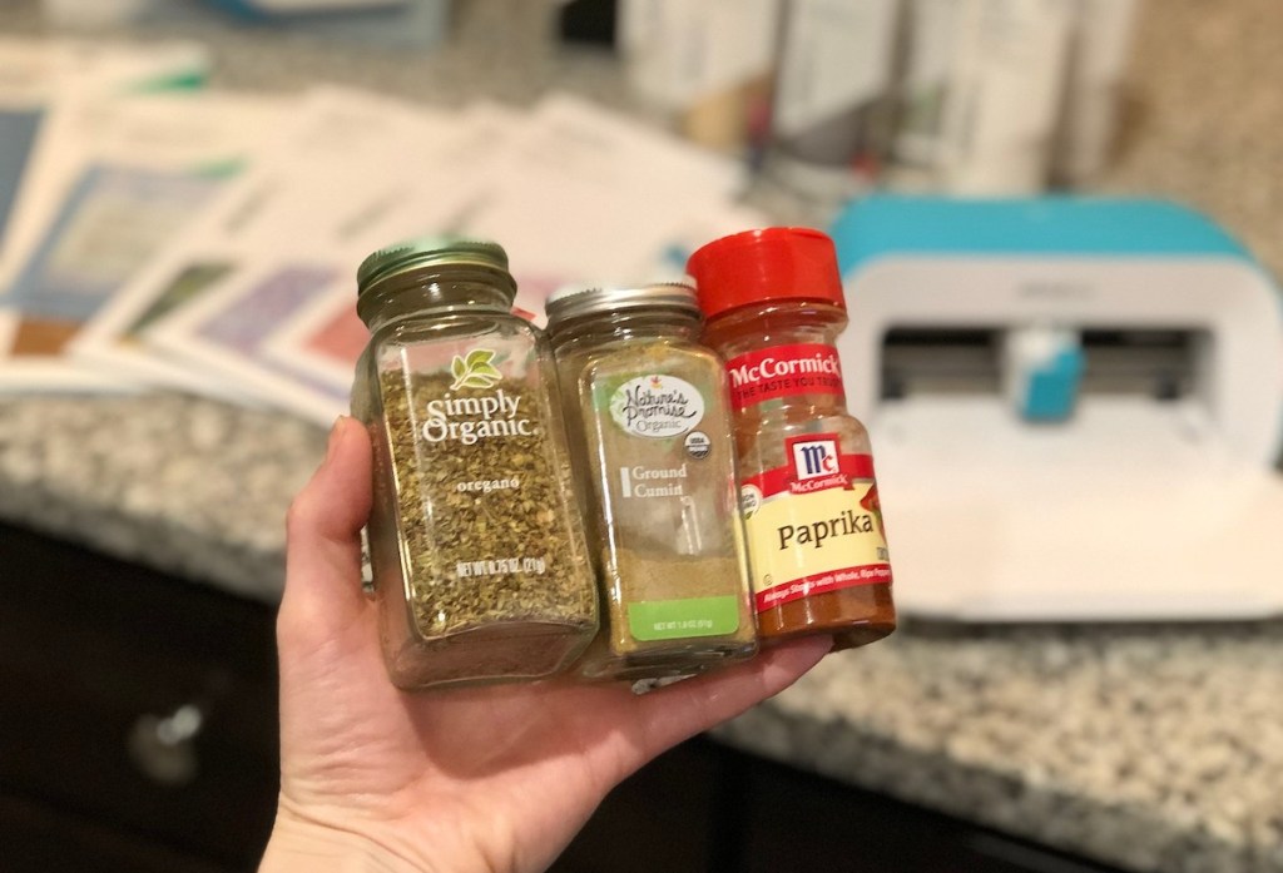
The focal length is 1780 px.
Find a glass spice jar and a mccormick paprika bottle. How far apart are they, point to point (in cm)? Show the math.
Glass spice jar: pixel (467, 474), depth: about 42.6 cm
Mccormick paprika bottle: pixel (798, 435), depth: about 44.6 cm
Gap in the image plane: about 8.1 cm
Depth gap = 44.6 - 42.6 = 2.0 cm
Total distance = sqrt(gap in the image plane^2 + depth gap^2) = sqrt(8.1^2 + 2.0^2) = 8.3 cm
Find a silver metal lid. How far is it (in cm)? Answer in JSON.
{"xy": [619, 298], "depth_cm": 44.4}
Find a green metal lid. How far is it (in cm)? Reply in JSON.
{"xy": [429, 258], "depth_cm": 43.9}
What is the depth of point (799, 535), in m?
0.439
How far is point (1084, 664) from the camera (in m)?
0.558
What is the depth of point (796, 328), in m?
0.457
